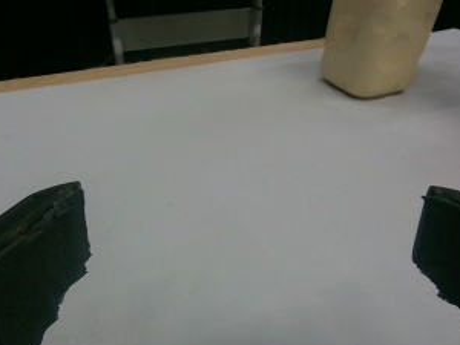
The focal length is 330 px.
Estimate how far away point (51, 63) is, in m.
1.591
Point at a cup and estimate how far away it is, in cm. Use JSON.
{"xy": [376, 46], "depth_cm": 32.3}
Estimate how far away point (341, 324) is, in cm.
16.3
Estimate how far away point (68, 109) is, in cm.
33.8
